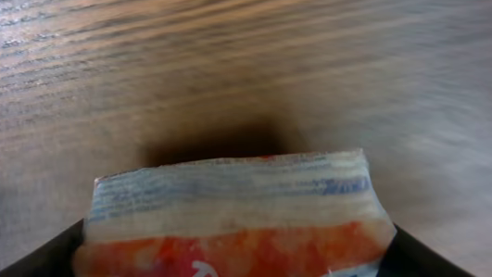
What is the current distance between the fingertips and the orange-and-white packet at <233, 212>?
3.0 cm, roughly.

